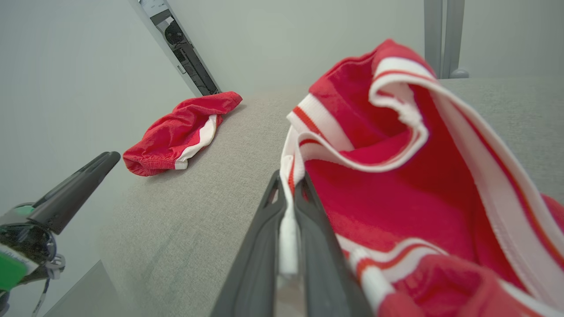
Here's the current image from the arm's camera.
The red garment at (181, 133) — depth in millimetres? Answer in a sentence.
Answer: Its depth is about 450 mm.
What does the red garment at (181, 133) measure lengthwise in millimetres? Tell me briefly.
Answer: Best guess, 242 mm.
